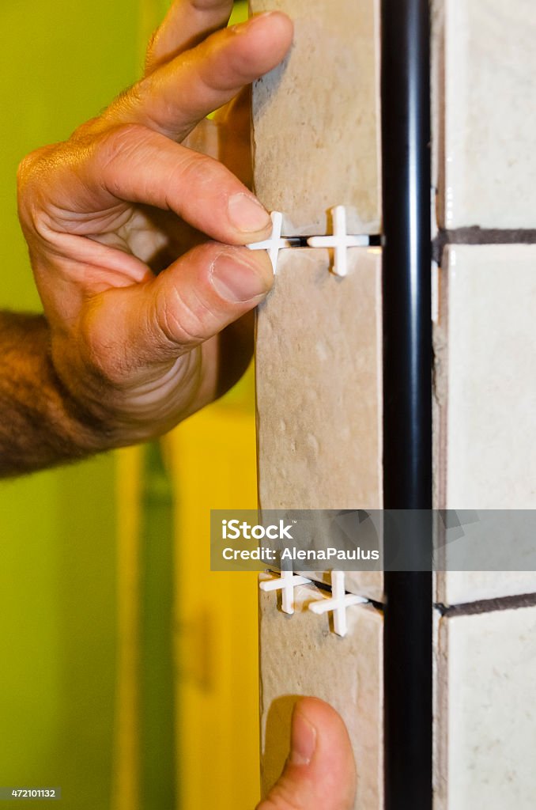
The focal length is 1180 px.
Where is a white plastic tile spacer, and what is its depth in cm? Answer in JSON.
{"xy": [339, 240], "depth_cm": 36.9}
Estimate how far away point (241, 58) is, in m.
0.388
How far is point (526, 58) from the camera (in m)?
0.357
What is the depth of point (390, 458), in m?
0.366
